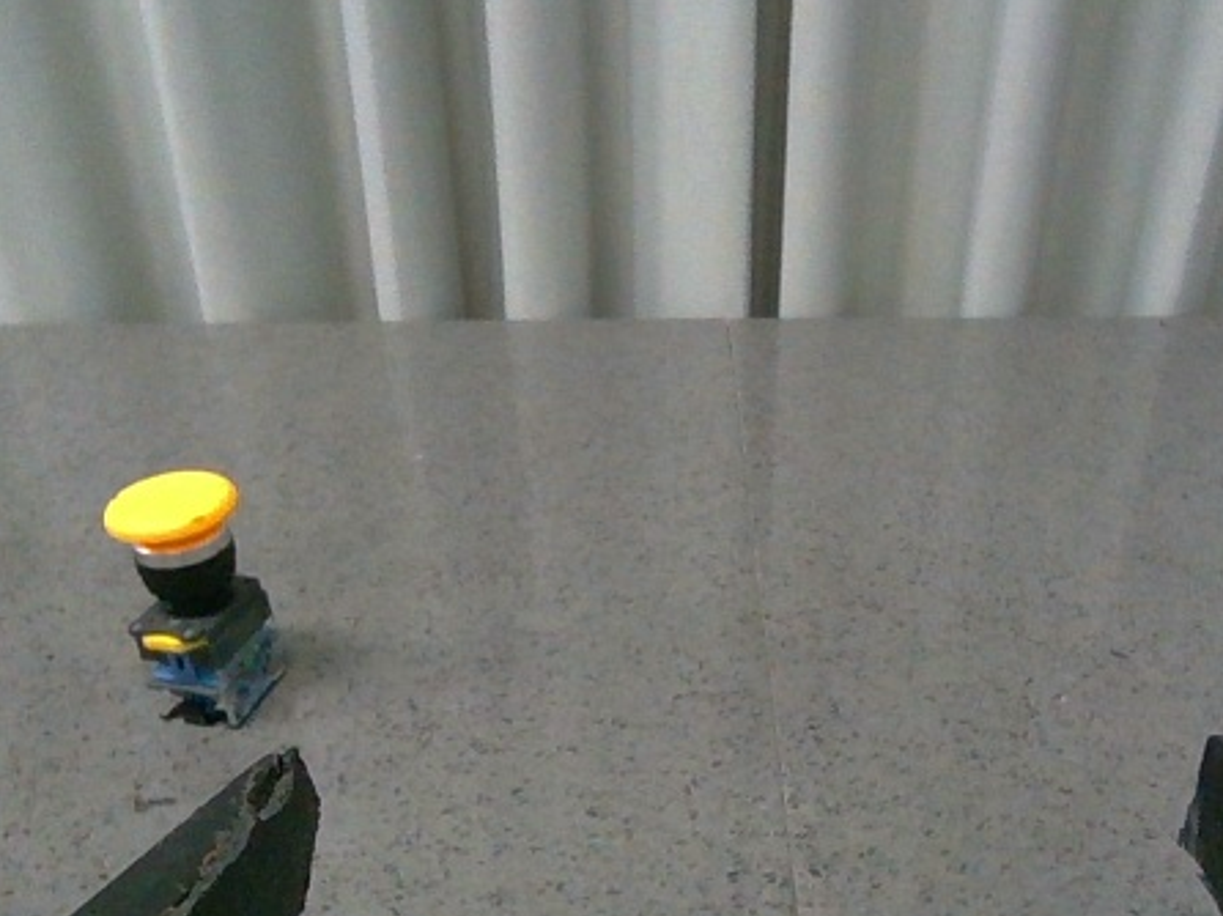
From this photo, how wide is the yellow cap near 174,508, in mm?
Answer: 38mm
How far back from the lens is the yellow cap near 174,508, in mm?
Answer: 326mm
